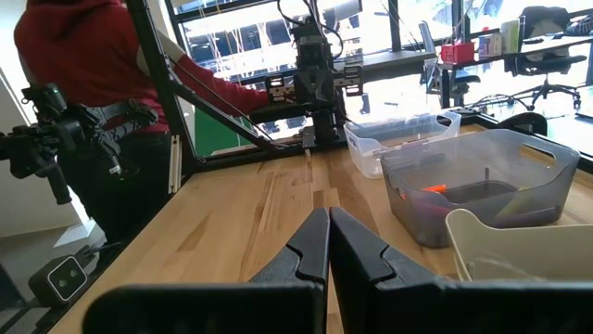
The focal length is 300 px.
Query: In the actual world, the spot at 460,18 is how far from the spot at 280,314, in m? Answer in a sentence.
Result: The vector from the spot at 460,18 to the spot at 280,314 has a length of 4.029 meters.
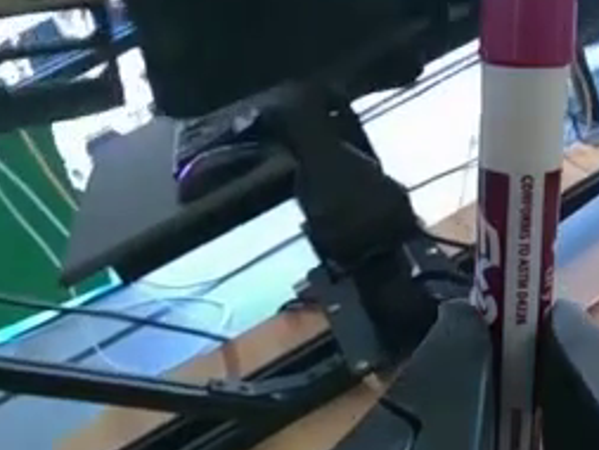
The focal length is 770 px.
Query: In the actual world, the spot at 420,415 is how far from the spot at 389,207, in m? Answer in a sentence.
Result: The vector from the spot at 420,415 to the spot at 389,207 has a length of 0.552 meters.
